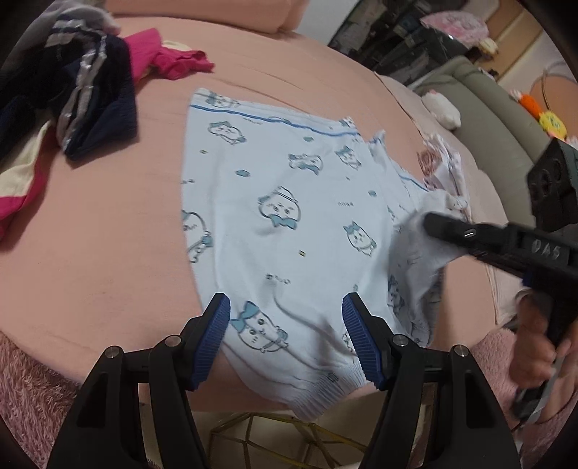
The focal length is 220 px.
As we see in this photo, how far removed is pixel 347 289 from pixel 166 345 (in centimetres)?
14.1

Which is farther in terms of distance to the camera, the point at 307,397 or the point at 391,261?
the point at 391,261

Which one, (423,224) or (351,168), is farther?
(351,168)

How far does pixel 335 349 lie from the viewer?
5.65 inches

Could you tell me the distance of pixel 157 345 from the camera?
0.07 metres

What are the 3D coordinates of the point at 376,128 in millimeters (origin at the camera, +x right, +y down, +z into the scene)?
(197, -237, 402)

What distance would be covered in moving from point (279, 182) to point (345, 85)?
0.49m

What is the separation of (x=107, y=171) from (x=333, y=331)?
0.21m

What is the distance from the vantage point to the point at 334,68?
1.812ft

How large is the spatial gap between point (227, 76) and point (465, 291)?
0.53 metres

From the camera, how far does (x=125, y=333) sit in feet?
0.32

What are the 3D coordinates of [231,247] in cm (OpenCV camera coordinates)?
(-3.6, 0.5, 14.9)

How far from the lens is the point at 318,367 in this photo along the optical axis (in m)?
0.13

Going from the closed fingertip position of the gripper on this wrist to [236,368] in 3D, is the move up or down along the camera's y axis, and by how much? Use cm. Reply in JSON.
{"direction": "down", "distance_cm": 4.2}

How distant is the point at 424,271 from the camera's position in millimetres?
162

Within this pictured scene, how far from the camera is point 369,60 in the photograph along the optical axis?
131.7cm

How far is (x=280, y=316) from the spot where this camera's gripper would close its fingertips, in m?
0.02

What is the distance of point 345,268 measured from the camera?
0.599 feet

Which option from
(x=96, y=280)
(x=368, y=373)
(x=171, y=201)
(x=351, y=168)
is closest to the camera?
(x=368, y=373)

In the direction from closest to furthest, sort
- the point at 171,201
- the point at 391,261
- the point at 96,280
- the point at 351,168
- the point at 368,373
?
1. the point at 368,373
2. the point at 96,280
3. the point at 171,201
4. the point at 391,261
5. the point at 351,168

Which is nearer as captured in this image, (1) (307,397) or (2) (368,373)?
(2) (368,373)

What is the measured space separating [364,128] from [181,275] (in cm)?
39.6

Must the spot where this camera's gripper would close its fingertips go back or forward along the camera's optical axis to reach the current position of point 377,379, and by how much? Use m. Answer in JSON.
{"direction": "back", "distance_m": 0.068}

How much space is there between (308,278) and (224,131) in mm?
162

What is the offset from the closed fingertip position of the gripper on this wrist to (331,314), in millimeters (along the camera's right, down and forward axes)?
(35, 21, 25)

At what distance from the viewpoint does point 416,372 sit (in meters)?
0.06

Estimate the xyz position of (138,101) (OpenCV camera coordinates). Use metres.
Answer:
(-0.163, -0.155, 0.173)
